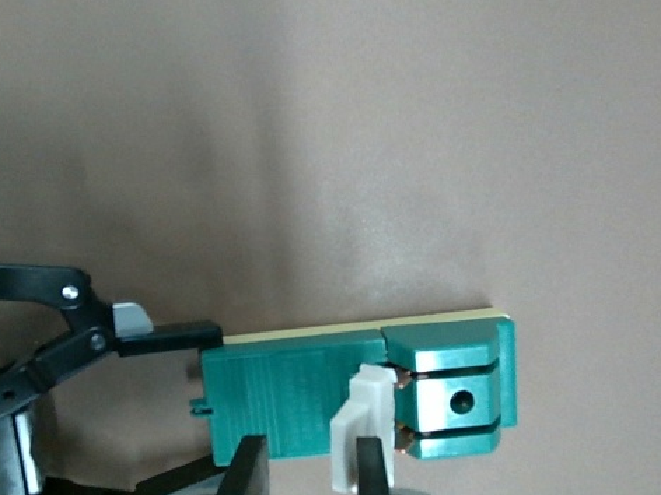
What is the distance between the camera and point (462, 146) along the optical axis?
23.0 centimetres

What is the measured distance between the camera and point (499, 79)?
0.753 ft

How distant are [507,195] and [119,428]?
0.191 metres

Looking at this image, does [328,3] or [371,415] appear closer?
[371,415]

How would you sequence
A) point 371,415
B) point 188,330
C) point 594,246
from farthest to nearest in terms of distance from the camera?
point 594,246, point 188,330, point 371,415

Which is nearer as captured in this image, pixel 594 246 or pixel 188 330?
pixel 188 330

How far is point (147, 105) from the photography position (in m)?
0.221

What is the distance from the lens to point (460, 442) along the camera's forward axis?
187 millimetres

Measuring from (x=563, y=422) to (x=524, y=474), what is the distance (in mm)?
30

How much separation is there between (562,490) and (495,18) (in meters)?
0.210

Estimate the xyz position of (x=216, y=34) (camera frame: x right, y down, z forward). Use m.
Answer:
(-0.045, -0.084, 0.221)

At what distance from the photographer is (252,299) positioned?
0.226 m

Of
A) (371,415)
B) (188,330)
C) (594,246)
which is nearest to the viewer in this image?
(371,415)

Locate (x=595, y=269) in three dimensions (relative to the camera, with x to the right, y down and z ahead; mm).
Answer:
(117, 10, 236)

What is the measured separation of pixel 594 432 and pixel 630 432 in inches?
0.70

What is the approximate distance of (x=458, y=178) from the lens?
0.755 ft

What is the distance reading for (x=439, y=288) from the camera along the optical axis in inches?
9.10

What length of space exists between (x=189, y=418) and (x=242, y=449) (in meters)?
0.083

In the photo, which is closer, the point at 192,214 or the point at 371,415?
the point at 371,415

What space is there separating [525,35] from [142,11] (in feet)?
0.511

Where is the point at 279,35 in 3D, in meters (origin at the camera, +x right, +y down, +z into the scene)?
(-0.020, -0.085, 0.223)

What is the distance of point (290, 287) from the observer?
22.7 cm

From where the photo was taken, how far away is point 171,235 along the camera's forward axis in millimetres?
223
